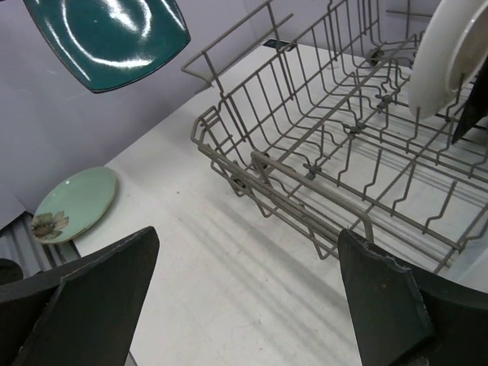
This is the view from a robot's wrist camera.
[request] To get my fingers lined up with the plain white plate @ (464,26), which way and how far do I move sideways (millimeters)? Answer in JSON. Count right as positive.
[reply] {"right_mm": 231}
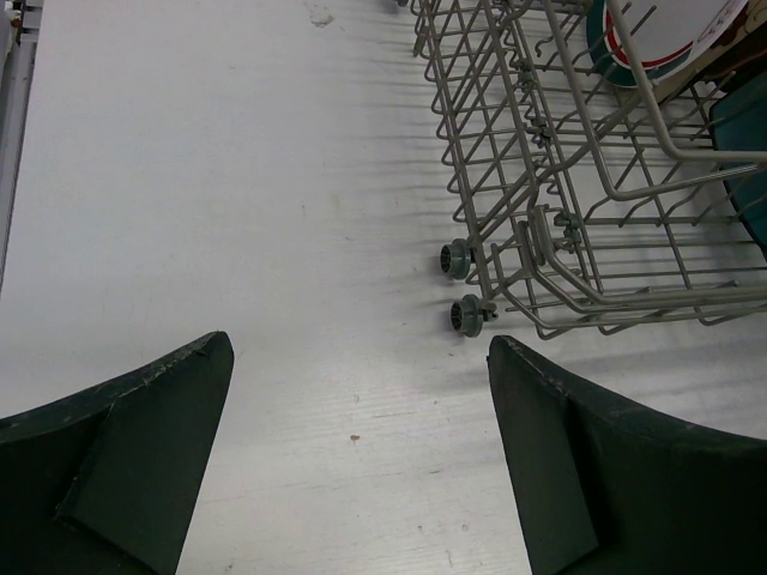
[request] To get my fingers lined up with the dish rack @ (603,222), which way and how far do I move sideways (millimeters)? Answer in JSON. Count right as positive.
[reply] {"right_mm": 231}
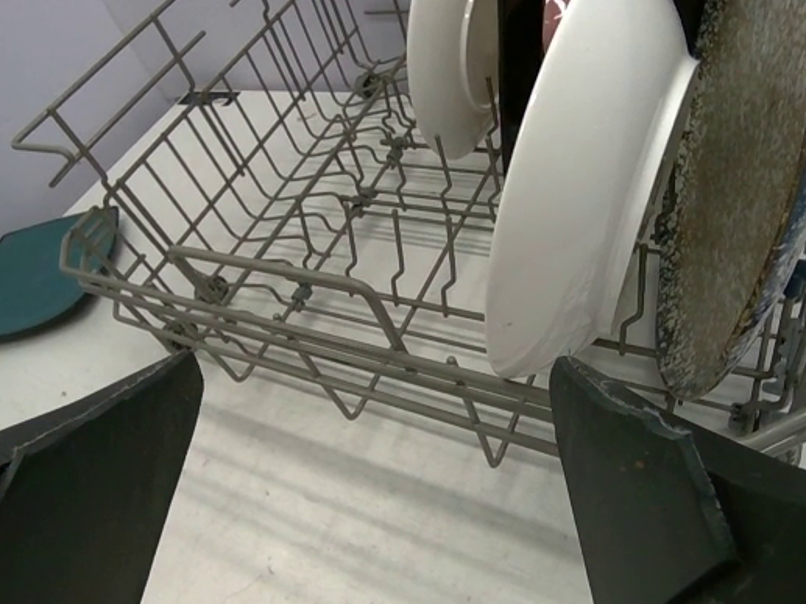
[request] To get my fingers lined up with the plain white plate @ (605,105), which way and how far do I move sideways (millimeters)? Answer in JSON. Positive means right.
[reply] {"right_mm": 69}
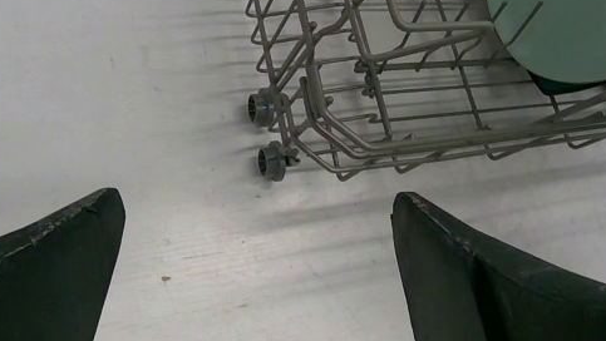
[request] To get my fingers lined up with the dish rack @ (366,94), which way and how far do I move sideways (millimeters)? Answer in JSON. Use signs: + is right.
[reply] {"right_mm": 97}
